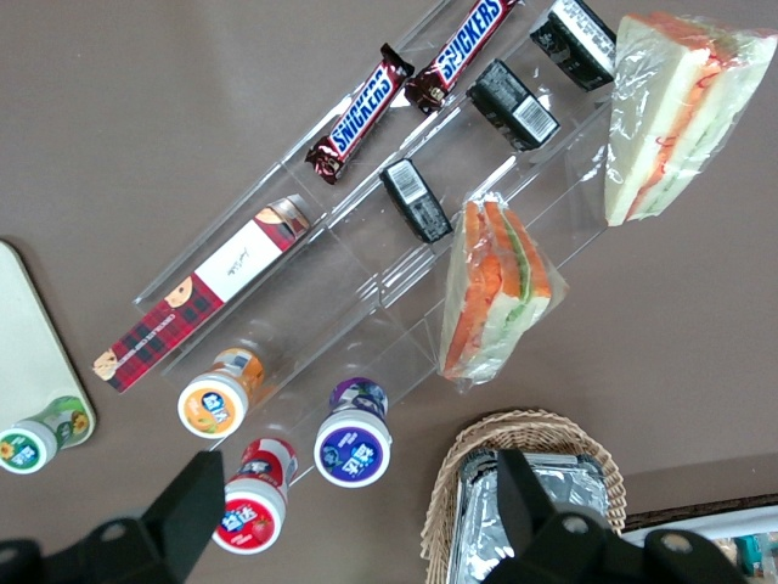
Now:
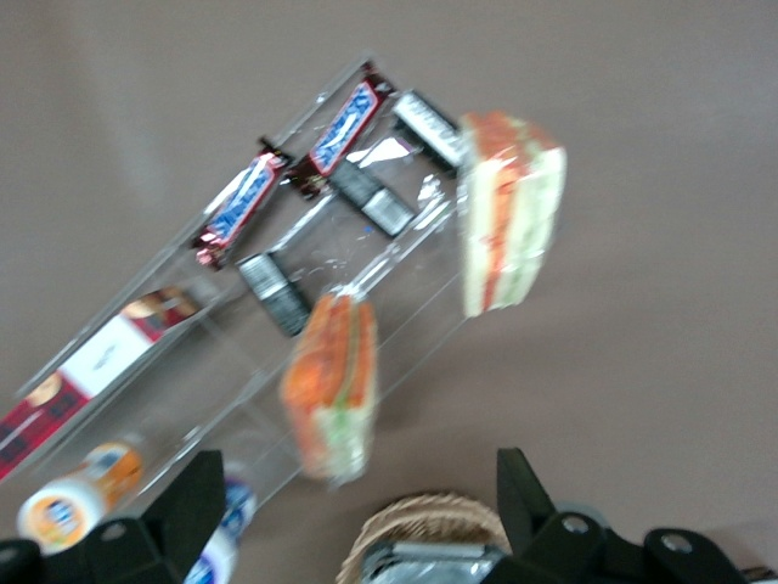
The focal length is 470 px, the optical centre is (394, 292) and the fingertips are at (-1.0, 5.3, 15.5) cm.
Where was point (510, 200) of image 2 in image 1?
[703, 96]
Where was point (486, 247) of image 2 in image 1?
[659, 147]
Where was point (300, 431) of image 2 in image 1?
[470, 323]
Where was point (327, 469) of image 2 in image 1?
[465, 369]
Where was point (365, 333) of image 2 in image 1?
[523, 234]
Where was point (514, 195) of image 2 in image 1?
[710, 89]
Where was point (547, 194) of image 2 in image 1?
[746, 88]
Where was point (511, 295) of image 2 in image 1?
[655, 205]
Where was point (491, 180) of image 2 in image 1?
[692, 72]
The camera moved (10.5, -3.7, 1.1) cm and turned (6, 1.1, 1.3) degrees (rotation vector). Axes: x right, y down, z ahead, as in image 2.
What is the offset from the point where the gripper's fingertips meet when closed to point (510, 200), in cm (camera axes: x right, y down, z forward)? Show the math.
Match in image 1: (703, 96)
Lens distortion: small
Without the rotation = (703, 96) rotated by (-6, -1.1, -1.3) degrees = (675, 147)
Parallax in x = 675 - 510 = 165 px
Pixels from centre = 675 - 394 = 281 px
Depth = (focal length * move right - pixels from centre * move ahead) / parallax = (470 * 10.5 - 281 * 1.1) / 165 = (4935 - 309.1) / 165 = 4625.9 / 165 = 28.0 cm
Right of the camera = (x - centre x) * depth / focal length = (510 - 394) * 28.0 / 470 = 6.9 cm
Down from the camera = (y - centre y) * depth / focal length = (200 - 292) * 28.0 / 470 = -5.5 cm
From the fingertips = (right, down, depth) - fingertips = (6.9, -5.5, 28.0) - (-1.0, 5.3, 15.5) = (7.9, -10.8, 12.5) cm
Would closing now pinch that exact spot? no
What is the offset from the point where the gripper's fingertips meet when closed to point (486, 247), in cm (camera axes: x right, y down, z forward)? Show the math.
Match in image 1: (659, 147)
Lens distortion: small
Without the rotation = (659, 147) rotated by (-6, -1.1, -1.3) degrees = (638, 195)
Parallax in x = 638 - 486 = 152 px
Pixels from centre = 638 - 394 = 244 px
Depth = (focal length * move right - pixels from centre * move ahead) / parallax = (470 * 10.5 - 244 * 1.1) / 152 = (4935 - 268.4) / 152 = 4666.6 / 152 = 30.7 cm
Right of the camera = (x - centre x) * depth / focal length = (486 - 394) * 30.7 / 470 = 6.0 cm
Down from the camera = (y - centre y) * depth / focal length = (247 - 292) * 30.7 / 470 = -2.9 cm
From the fingertips = (right, down, depth) - fingertips = (6.0, -2.9, 30.7) - (-1.0, 5.3, 15.5) = (7.0, -8.2, 15.2) cm
Would closing now pinch that exact spot? no
